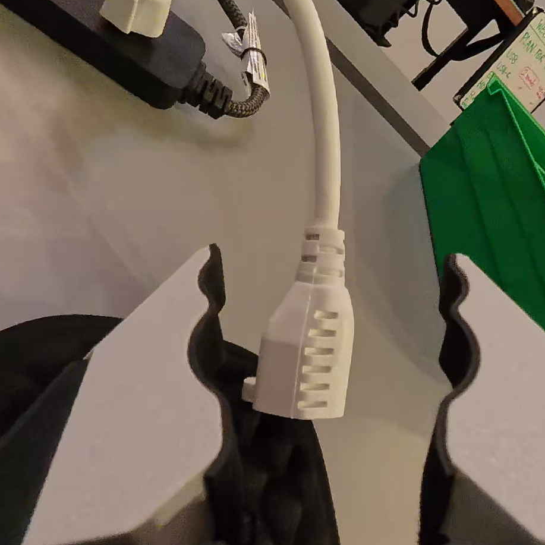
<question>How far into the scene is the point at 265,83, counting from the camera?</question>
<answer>about 11.8 in</answer>
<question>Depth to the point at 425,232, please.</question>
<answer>about 15.6 in</answer>
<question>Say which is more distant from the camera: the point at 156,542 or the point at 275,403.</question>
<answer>the point at 275,403</answer>
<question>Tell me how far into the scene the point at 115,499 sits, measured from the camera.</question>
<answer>about 2.7 in</answer>
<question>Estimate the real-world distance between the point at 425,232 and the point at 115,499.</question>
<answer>about 14.5 in</answer>
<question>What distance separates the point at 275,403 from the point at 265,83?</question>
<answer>about 8.5 in</answer>
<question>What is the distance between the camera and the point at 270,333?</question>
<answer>about 5.9 in</answer>
